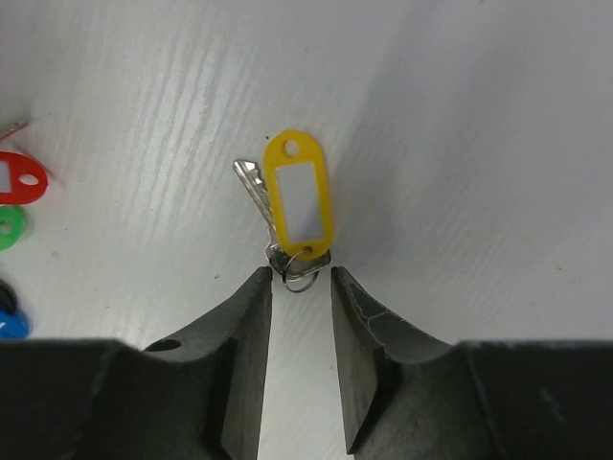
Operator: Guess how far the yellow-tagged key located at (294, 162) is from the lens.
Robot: I'd estimate 13.9 centimetres.
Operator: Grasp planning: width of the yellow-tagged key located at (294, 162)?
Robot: Best guess: 2.2 centimetres.
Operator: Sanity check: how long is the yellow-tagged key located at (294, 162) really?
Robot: 5.0 centimetres end to end.
